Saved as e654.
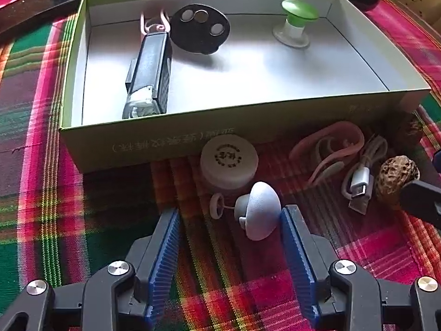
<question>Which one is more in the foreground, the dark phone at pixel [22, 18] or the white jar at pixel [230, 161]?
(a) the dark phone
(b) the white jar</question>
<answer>(b)</answer>
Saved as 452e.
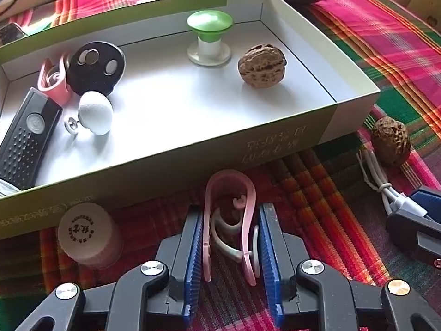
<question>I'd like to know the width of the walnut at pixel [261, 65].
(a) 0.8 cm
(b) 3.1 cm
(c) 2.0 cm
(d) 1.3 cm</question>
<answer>(b)</answer>
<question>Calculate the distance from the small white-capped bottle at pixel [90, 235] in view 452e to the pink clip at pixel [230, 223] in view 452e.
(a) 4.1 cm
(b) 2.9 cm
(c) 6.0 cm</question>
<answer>(c)</answer>
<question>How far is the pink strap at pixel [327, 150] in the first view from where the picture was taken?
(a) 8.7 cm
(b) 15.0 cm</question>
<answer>(b)</answer>
